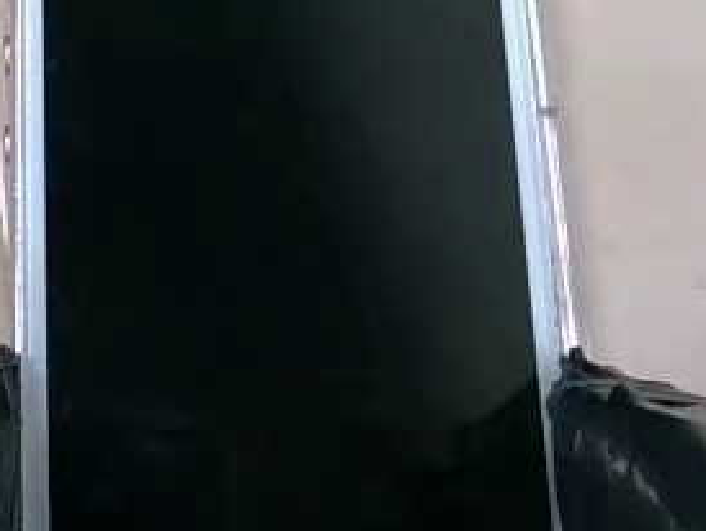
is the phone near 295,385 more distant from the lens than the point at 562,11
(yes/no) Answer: no
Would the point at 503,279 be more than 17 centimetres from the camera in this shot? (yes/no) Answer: no
